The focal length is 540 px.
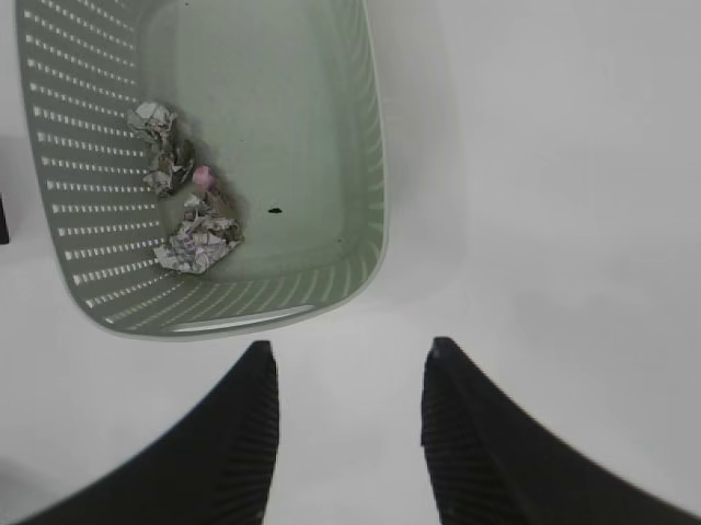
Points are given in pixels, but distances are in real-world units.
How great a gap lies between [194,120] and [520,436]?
0.296 metres

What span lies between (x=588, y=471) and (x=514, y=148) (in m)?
0.262

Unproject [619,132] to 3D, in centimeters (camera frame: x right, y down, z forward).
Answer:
(14.9, -6.1, 30.3)

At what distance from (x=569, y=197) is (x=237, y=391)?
262 mm

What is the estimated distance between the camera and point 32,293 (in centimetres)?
34.4

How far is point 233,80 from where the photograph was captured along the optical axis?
0.326 meters

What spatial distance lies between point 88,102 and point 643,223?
1.015 ft

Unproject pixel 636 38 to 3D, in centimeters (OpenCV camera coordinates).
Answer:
(15.8, -11.3, 30.1)

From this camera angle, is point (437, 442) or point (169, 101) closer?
point (437, 442)

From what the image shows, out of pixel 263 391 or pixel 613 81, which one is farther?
pixel 613 81

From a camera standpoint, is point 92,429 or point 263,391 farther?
point 92,429

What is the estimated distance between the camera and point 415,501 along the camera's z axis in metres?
0.320

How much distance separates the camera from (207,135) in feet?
1.076

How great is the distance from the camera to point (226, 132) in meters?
0.327

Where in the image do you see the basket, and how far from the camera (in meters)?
[67,164], 0.264 meters

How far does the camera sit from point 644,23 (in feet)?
0.984

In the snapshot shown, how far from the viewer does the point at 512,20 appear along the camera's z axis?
0.308 m

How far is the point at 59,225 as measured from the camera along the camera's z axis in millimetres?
249
